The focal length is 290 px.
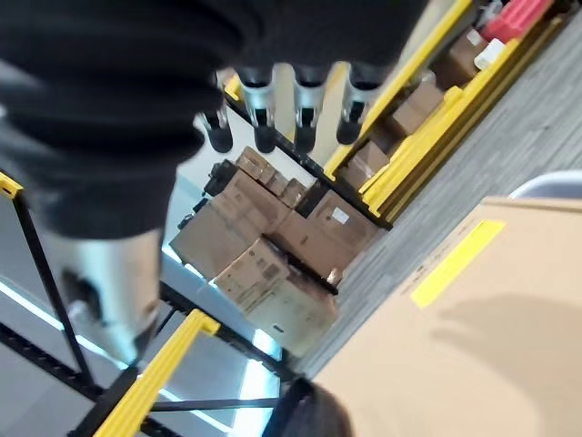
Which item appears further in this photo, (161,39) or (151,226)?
(151,226)

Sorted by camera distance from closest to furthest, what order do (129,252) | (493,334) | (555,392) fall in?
(129,252) → (555,392) → (493,334)

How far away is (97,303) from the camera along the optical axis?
0.111 meters

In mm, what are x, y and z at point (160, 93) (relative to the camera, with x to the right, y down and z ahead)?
(-19, -23, 48)

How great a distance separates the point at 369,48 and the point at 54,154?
0.066 meters

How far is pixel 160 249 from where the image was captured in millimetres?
109

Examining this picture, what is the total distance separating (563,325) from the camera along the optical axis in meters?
0.140

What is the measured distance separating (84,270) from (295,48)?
91 millimetres

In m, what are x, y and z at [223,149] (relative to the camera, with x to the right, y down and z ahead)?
(-0.040, -0.061, 0.211)

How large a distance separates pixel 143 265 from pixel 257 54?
0.261ft

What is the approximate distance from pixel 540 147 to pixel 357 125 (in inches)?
55.39

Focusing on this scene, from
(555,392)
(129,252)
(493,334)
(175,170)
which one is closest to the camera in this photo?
(175,170)

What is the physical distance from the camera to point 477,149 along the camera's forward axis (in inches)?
58.48

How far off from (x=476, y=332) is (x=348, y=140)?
0.489 feet

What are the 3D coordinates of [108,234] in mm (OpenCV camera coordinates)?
(-41, 0, 69)

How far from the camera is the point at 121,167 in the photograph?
2.04 inches

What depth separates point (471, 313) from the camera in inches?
7.49

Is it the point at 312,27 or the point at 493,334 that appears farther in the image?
the point at 493,334

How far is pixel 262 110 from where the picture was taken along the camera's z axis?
6.84 inches

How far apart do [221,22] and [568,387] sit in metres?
0.183

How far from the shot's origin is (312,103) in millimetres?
174

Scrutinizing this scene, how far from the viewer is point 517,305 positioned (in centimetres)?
16.8

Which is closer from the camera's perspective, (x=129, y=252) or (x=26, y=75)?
(x=26, y=75)
